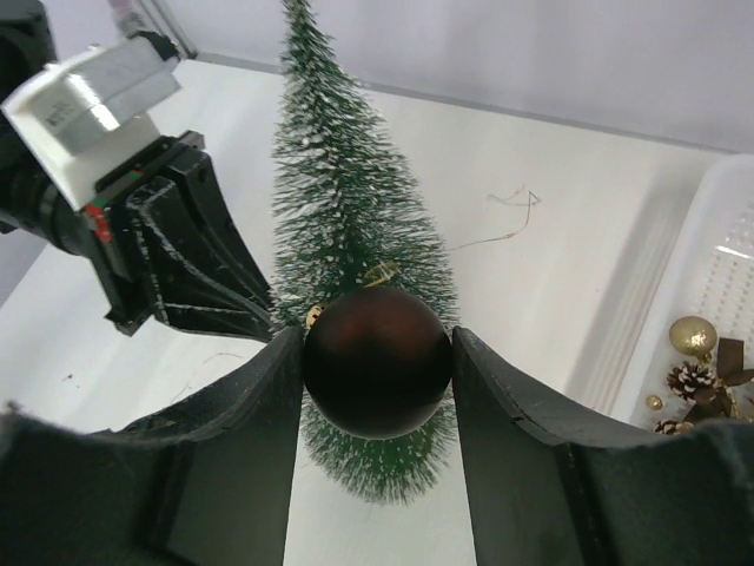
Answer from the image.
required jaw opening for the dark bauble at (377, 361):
4.5 cm
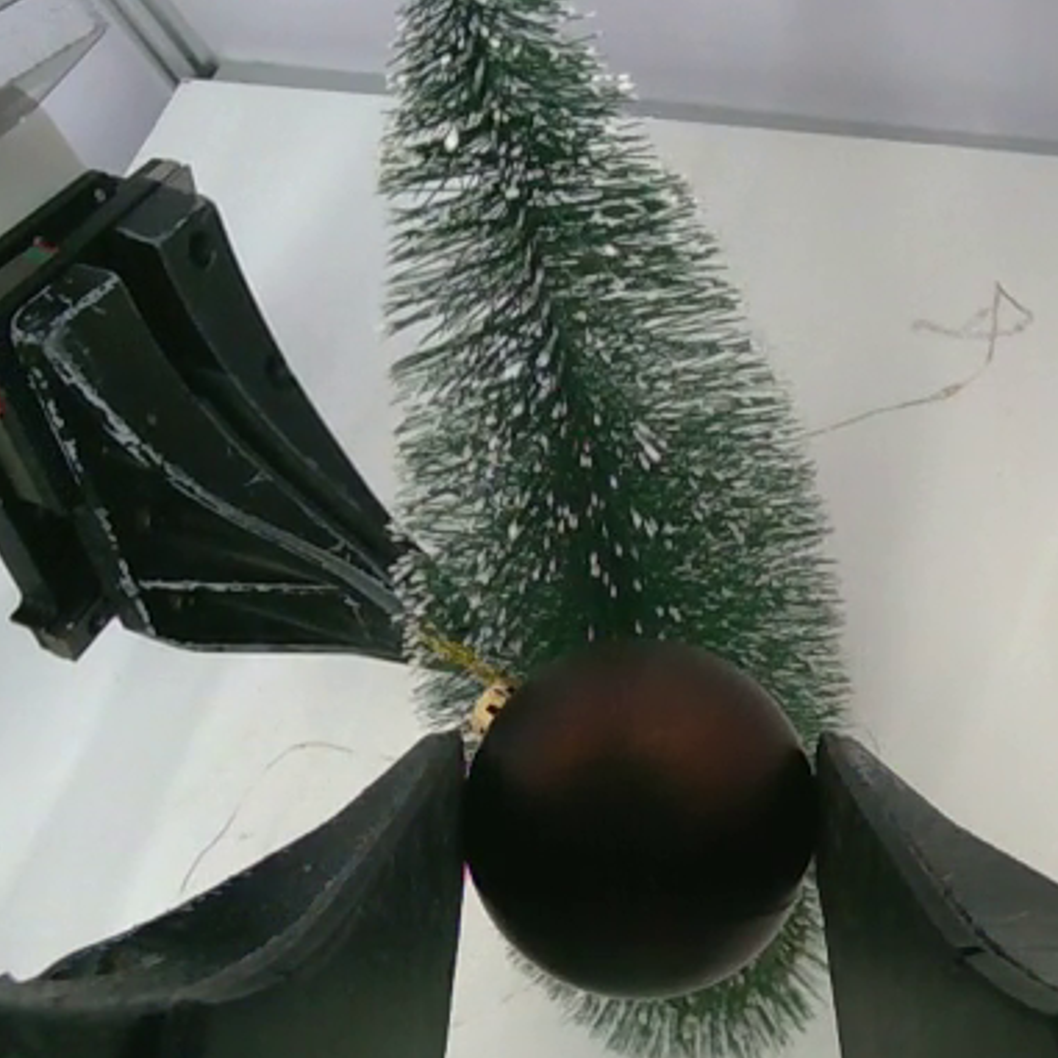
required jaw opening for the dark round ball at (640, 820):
4.4 cm
